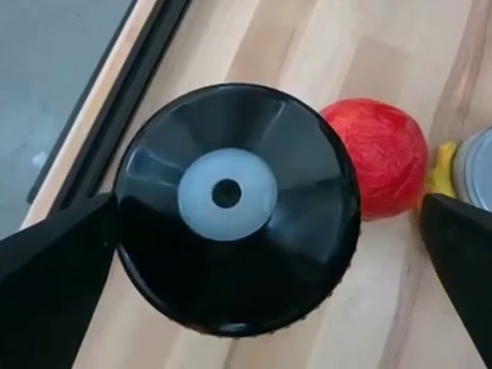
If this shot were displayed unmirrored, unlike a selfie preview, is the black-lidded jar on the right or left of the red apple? Left
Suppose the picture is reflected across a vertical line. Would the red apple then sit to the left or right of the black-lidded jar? Left
